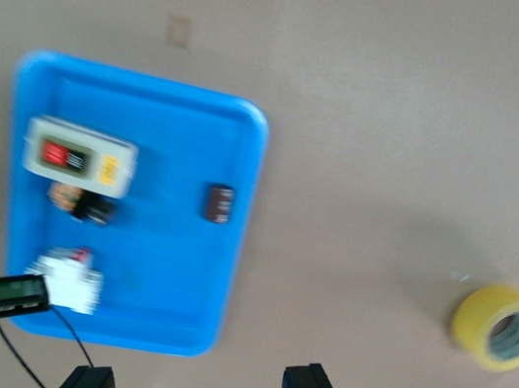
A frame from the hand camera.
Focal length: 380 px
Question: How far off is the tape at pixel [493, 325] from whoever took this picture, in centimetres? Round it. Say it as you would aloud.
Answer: Fifty-one centimetres

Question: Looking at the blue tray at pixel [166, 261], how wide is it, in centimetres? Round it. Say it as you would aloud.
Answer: Twenty-six centimetres

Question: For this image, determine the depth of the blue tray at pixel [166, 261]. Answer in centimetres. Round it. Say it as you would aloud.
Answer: Forty-nine centimetres

